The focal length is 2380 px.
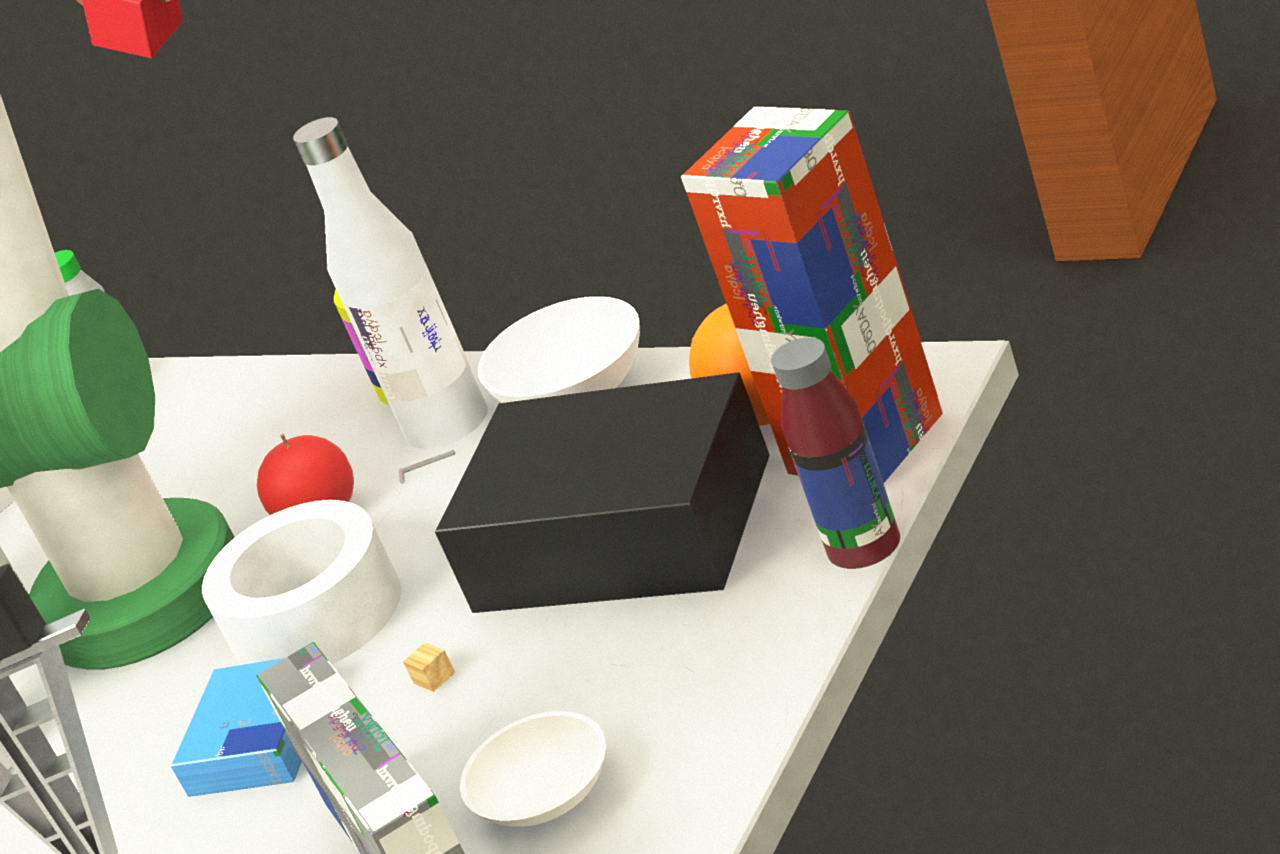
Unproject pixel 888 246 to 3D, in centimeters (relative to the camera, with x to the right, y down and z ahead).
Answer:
(14.3, -10.4, 136.9)

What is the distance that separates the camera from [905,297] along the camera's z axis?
4.554ft

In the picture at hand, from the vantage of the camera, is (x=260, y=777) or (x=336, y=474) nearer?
(x=260, y=777)

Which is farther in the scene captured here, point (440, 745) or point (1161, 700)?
point (1161, 700)

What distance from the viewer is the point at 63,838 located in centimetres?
115.3

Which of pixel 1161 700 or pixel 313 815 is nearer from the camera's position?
pixel 313 815

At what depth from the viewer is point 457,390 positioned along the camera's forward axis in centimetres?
158.1

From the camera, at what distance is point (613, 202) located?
3340mm

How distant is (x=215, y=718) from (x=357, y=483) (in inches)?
10.19

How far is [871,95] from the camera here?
3353mm

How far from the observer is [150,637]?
1.49m

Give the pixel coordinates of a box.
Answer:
(355, 761)

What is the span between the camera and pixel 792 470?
142.9cm

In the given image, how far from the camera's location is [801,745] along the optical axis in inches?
48.80

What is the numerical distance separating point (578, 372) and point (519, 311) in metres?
1.57

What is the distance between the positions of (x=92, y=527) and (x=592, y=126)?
2174 millimetres

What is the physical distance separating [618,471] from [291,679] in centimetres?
23.7

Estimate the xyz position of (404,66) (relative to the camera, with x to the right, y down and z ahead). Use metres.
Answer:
(-0.397, -0.607, 4.005)
